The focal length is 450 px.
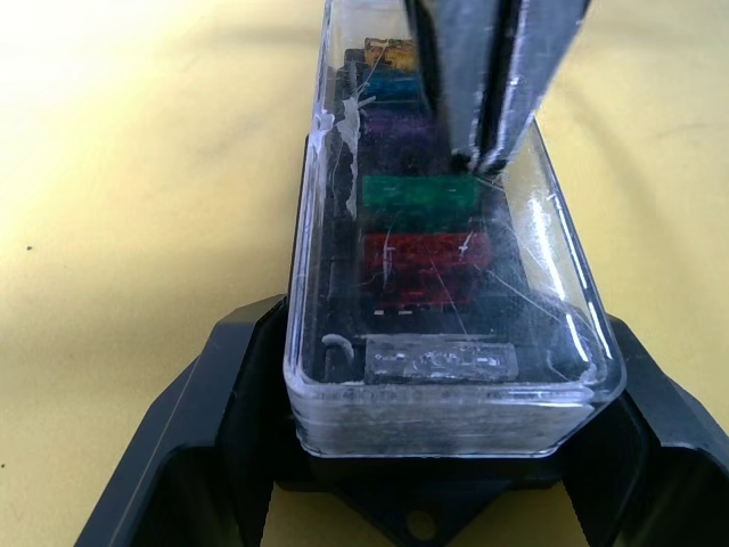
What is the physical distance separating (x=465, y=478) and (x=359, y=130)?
0.217 ft

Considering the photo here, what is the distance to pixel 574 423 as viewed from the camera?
0.210 feet

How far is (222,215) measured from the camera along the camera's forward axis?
0.406 feet

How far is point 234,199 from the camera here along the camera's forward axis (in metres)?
0.127

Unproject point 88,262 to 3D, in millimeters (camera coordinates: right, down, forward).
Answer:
(-71, -2, 114)

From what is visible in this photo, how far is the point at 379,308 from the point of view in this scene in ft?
0.216

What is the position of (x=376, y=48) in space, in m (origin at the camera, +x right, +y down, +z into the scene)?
(0.003, -0.053, 0.106)

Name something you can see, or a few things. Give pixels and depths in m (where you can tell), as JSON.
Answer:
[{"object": "clear cover", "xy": [450, 376]}, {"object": "fuse box", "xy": [342, 285], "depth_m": 0.068}, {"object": "small fuses", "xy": [417, 192], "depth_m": 0.080}]

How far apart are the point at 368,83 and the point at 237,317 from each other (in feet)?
0.192

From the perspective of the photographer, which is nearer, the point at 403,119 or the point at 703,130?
the point at 403,119

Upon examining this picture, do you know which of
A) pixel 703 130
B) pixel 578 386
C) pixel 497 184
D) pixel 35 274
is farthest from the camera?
pixel 703 130

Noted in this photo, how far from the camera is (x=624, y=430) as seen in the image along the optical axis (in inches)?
2.36

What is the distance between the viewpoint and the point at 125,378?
0.315ft

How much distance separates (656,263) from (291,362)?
10.4 centimetres

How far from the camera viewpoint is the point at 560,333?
6.4cm

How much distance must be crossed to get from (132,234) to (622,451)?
0.119 meters

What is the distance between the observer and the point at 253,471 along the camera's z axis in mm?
64

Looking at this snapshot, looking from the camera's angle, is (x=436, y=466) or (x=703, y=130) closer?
(x=436, y=466)
